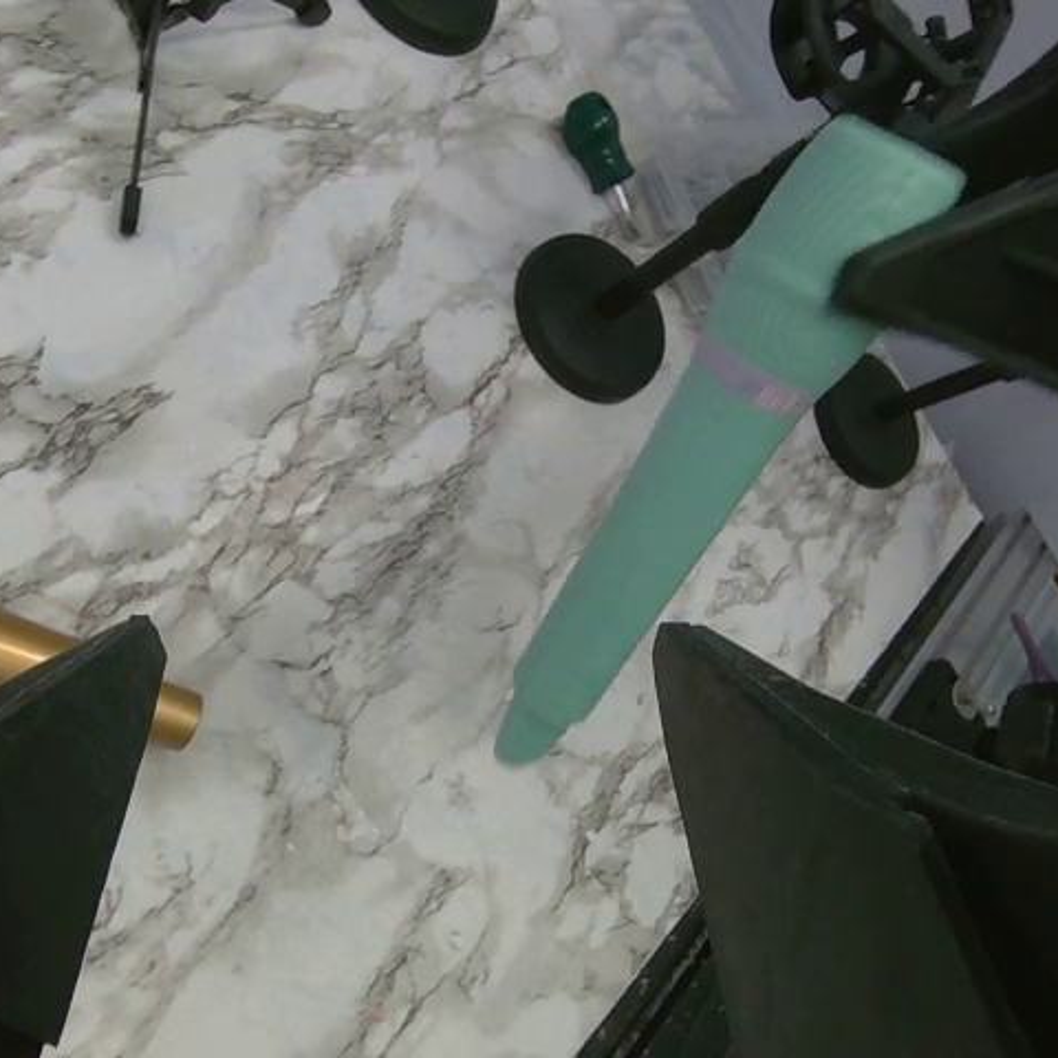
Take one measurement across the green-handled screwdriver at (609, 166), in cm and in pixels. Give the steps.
True size ≈ 8.4 cm
Edges: (575, 98), (634, 214)
Apparent size = √((634 - 575)² + (214 - 98)²) = 130 px
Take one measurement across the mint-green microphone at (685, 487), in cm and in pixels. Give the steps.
True size ≈ 23.0 cm
Edges: (518, 764), (897, 138)
Apparent size = √((897 - 518)² + (764 - 138)²) = 732 px
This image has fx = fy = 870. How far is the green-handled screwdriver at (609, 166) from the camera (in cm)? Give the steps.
Depth = focal length · true size / apparent size = 870 · 8.4 / 130 = 56.2 cm
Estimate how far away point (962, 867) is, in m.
0.06
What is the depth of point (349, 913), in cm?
38.4
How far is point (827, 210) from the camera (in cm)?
20.6
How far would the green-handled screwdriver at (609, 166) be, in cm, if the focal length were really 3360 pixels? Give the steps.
Depth = focal length · true size / apparent size = 3360 · 8.4 / 130 = 217.1 cm
